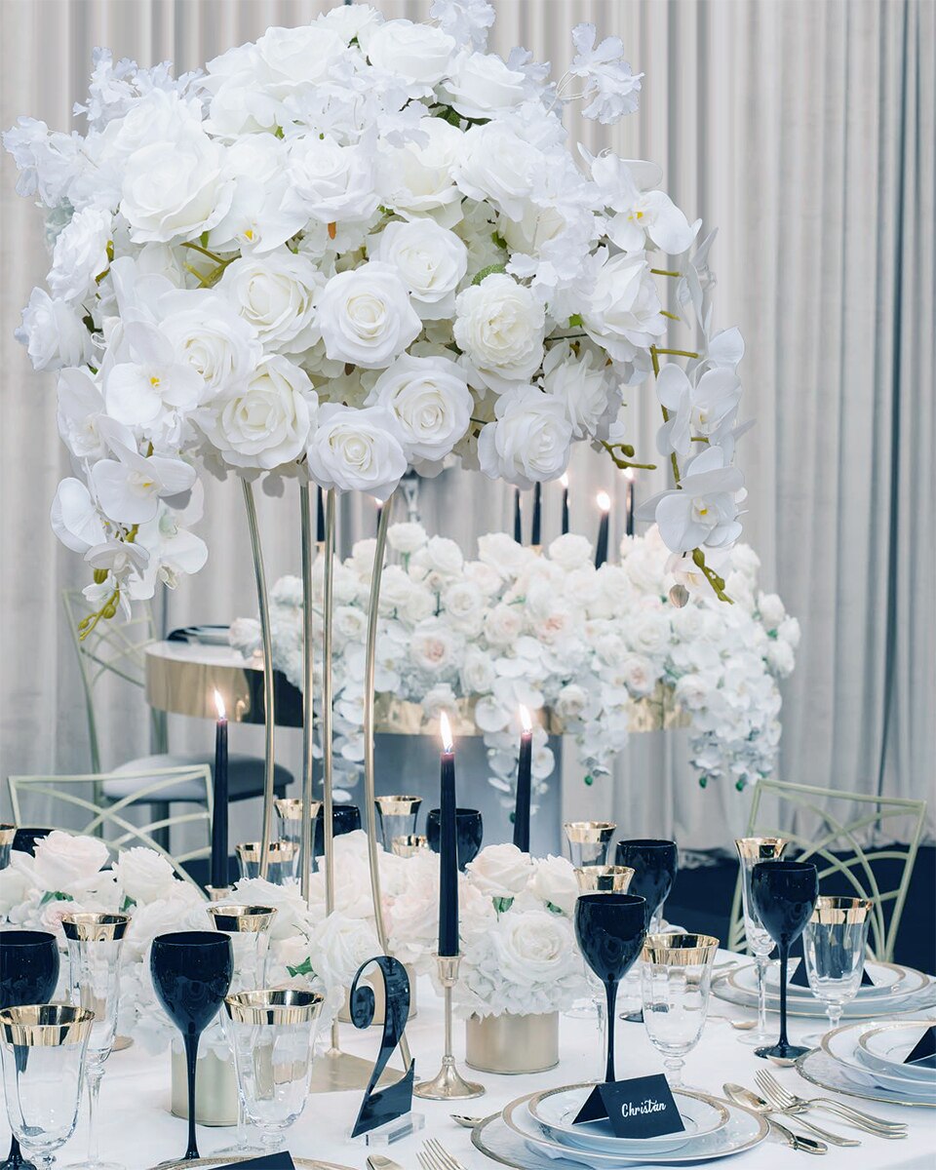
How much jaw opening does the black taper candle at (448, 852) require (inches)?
0.8 in
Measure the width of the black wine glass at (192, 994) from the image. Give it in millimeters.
66 mm
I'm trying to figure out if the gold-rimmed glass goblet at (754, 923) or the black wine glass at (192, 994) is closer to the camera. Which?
the black wine glass
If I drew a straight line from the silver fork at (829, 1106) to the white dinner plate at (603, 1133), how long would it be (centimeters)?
29.0 cm
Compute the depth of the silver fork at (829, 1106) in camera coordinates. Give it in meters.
2.438 m
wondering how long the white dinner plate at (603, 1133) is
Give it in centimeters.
18.8 cm
